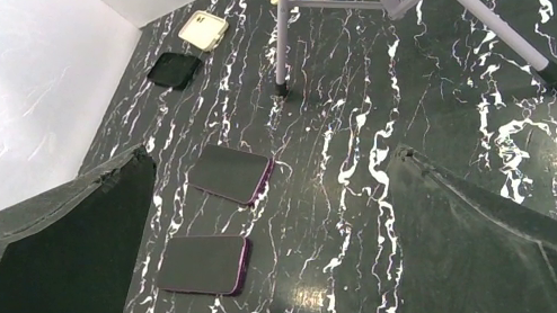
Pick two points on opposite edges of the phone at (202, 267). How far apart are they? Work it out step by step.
True span ≈ 7.2 cm
Opposite edges: (201, 293), (204, 237)
Apparent span = sqrt((204 - 201)^2 + (293 - 237)^2) = 56 px
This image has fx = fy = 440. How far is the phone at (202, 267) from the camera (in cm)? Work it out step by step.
Depth = focal length * true span / apparent span = 440 * 7.2 / 56 = 56.6 cm
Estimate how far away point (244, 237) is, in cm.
56.1
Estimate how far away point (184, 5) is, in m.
1.11
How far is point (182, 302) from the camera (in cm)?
56.5
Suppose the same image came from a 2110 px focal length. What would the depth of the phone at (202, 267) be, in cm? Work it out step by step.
Depth = focal length * true span / apparent span = 2110 * 7.2 / 56 = 271.3 cm
